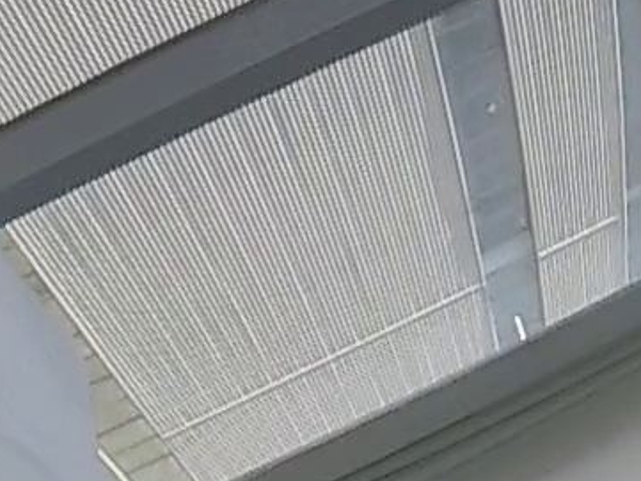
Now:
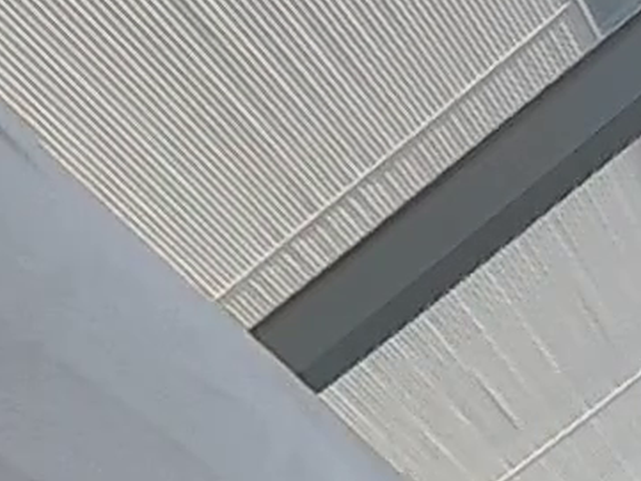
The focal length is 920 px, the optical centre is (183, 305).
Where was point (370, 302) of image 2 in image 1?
[62, 149]
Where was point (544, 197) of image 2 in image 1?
[260, 83]
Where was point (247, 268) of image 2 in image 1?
out of view
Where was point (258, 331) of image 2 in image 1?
out of view
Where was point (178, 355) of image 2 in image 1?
out of view
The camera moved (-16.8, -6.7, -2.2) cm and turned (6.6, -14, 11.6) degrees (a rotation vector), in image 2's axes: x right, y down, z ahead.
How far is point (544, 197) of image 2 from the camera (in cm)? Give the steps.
Match in image 1: (260, 83)
Lens distortion: too large to triangulate
Depth by eye ~ 140.6 cm
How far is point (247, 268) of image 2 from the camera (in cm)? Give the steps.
Match in image 1: out of view, so can't triangulate
Depth by eye ~ 152.4 cm
